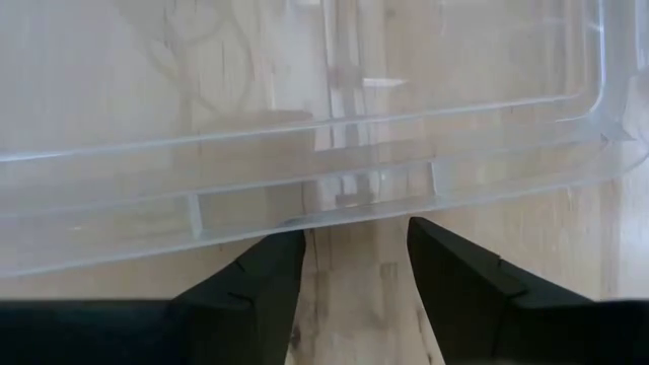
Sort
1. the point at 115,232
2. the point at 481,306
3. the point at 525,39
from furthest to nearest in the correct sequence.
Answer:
the point at 525,39, the point at 115,232, the point at 481,306

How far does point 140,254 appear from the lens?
10.8cm

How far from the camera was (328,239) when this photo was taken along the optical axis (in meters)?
0.12

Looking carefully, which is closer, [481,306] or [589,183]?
[481,306]

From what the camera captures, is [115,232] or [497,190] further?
[497,190]

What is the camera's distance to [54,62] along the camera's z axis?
0.10 metres

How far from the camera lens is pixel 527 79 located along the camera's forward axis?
128 millimetres

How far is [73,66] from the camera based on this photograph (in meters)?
0.10

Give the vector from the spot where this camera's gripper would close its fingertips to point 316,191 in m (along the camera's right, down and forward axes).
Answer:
(-0.013, -0.015, 0.007)

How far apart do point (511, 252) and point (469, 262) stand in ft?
0.23

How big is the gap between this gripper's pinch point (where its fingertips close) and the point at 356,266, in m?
0.02

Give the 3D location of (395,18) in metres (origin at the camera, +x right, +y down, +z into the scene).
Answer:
(0.026, -0.059, 0.118)

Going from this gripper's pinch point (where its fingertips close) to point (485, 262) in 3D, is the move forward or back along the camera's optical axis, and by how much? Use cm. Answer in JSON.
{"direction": "back", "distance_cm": 3.4}

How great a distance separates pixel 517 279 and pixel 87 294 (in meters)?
0.12

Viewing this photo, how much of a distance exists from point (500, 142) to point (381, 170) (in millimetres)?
49

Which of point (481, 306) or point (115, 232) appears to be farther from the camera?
point (115, 232)

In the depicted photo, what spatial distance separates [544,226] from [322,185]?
0.09 meters

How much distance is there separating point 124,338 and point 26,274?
100mm

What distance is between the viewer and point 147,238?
0.11m

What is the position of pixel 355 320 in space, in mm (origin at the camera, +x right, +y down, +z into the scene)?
(12, 51, 121)

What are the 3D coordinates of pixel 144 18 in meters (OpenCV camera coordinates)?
(-0.057, -0.052, 0.105)

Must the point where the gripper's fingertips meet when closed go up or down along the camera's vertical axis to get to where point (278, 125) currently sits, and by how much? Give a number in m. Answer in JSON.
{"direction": "up", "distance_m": 0.038}

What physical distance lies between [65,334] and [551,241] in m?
0.15

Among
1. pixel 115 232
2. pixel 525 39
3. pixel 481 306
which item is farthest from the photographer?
pixel 525 39

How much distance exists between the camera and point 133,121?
0.347ft

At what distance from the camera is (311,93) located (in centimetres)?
11.4

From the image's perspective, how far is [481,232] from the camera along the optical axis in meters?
0.13
